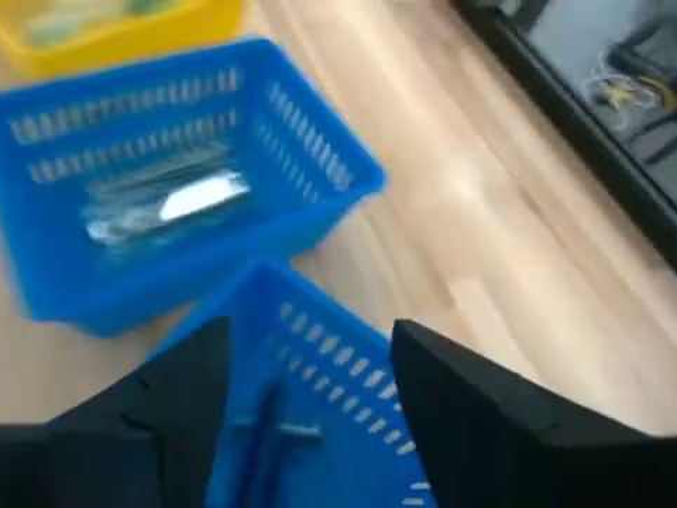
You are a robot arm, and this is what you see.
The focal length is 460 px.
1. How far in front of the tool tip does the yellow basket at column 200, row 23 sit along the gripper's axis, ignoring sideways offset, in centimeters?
20.3 centimeters.
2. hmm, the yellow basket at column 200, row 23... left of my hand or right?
Should be left.
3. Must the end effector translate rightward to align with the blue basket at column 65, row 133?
No.
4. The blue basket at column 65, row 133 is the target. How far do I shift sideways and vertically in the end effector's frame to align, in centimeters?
You'd move 11.0 centimeters to the left and 3.4 centimeters up.
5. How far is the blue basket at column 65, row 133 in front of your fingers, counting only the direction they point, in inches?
4.9 inches from the fingertips.
